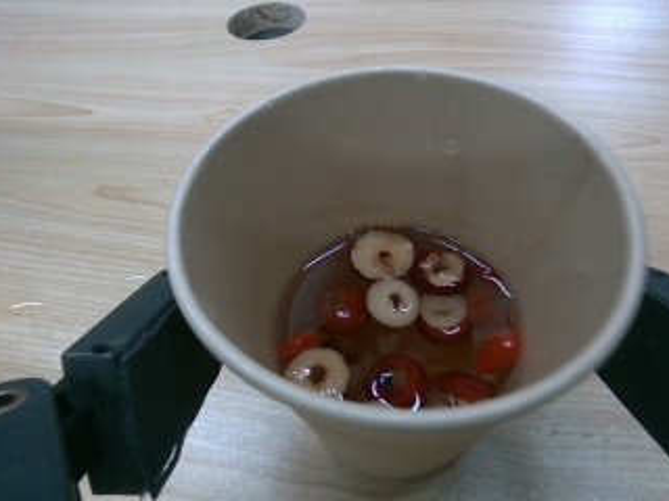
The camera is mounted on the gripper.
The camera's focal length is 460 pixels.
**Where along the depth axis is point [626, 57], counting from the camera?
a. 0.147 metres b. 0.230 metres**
b. 0.230 metres

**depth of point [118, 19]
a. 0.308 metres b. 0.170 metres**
a. 0.308 metres

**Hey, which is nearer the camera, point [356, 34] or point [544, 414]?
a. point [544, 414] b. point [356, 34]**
a. point [544, 414]

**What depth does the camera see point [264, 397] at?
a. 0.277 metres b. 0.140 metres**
b. 0.140 metres

